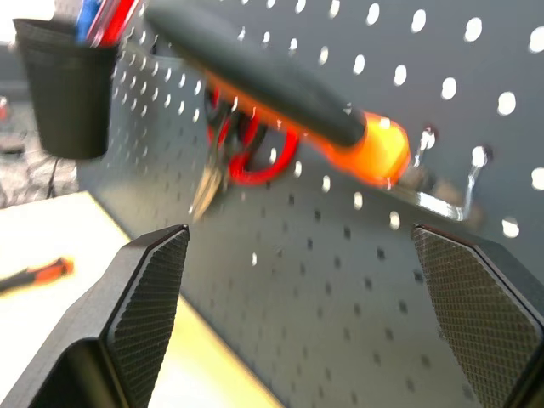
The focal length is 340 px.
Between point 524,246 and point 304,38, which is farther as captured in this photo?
point 304,38

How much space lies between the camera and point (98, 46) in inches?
10.74

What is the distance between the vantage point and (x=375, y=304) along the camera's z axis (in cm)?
20.8

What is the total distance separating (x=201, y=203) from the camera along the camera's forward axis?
30.0 cm

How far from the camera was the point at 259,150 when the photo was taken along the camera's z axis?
0.237 m

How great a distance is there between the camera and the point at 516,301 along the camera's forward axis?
63 mm

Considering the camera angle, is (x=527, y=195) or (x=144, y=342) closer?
(x=144, y=342)

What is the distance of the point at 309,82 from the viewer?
110 millimetres

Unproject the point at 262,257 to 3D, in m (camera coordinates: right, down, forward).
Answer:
(-0.005, 0.044, 0.272)

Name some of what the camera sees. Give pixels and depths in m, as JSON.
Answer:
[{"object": "slim orange-and-black screwdriver", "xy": [35, 274], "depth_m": 0.400}]

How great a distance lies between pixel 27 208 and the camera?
0.527m

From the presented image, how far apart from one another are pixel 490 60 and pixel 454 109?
0.022m

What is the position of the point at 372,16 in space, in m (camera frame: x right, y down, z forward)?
(0.051, -0.092, 0.163)

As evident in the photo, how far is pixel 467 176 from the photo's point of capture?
0.151 meters

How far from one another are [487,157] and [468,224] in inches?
1.24

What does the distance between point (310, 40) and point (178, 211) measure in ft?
0.723

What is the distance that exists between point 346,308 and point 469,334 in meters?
0.154

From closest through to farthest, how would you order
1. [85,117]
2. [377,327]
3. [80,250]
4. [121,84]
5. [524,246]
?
1. [524,246]
2. [377,327]
3. [85,117]
4. [121,84]
5. [80,250]
